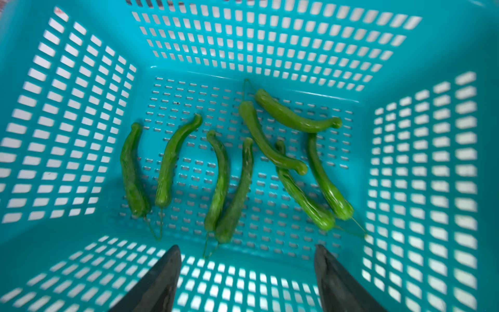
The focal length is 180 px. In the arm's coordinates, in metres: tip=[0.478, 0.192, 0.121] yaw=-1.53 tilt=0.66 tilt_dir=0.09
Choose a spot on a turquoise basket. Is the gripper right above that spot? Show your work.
Turquoise basket: pixel (269, 40)
Spot straight below the gripper: (252, 222)
Offset right in the image ≈ 0.017 m
Offset up in the image ≈ 0.166 m
Image right, in the arm's axes = (cos(yaw), sin(yaw)) = (cos(-1.53), sin(-1.53)) = (0.041, -0.999)
Image up, in the arm's axes = (-sin(yaw), cos(yaw)) = (0.999, 0.041)
Move = offset right × image right + offset up × image up = 0.017 × (0.041, -0.999) + 0.166 × (0.999, 0.041) = (0.167, -0.010) m
Target = tip + move = (0.478, 0.192) + (0.167, -0.010) = (0.645, 0.182) m
Distance to move = √(0.167² + (-0.010)²) = 0.167 m
Lined up (within 0.02 m)? 0.167 ≥ 0.02, so no
